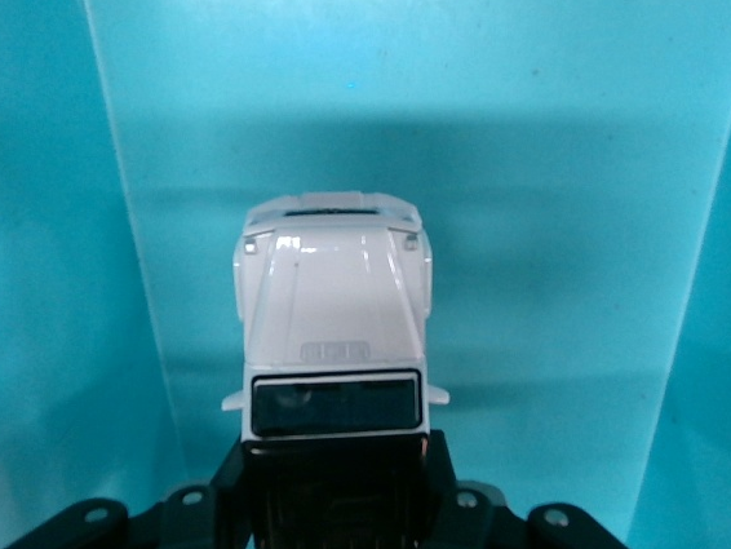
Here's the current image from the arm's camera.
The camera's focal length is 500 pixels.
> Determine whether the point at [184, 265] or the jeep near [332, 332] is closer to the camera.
The jeep near [332, 332].
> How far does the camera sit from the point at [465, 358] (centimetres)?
About 20.9 centimetres.
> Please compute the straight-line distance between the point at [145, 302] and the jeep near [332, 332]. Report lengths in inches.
About 4.3 inches.
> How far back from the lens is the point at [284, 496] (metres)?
About 0.121 metres.
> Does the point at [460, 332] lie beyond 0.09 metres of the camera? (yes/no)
Yes.
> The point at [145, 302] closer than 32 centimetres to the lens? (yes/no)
Yes.
